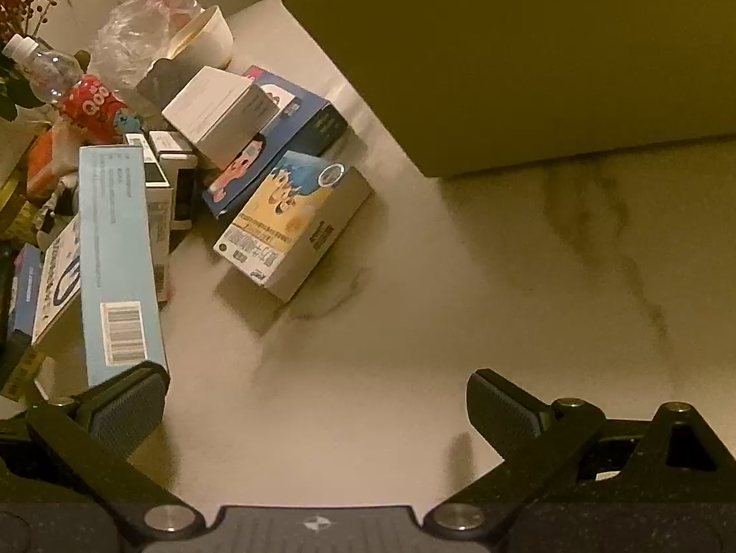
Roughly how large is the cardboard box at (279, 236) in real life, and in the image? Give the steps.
Physical size: about 7.7 cm
Edges: (249, 277), (335, 162)
Size in the image = sqrt((335 - 249)^2 + (277 - 162)^2) = 144 px
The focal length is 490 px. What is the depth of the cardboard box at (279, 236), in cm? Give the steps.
Distance = focal length * physical size / size in the image = 490 * 7.7 / 144 = 26.2 cm
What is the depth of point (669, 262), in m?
0.143
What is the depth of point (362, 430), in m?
0.189
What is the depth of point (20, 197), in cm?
59.6
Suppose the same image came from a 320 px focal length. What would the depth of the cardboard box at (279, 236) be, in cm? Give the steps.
Distance = focal length * physical size / size in the image = 320 * 7.7 / 144 = 17.1 cm
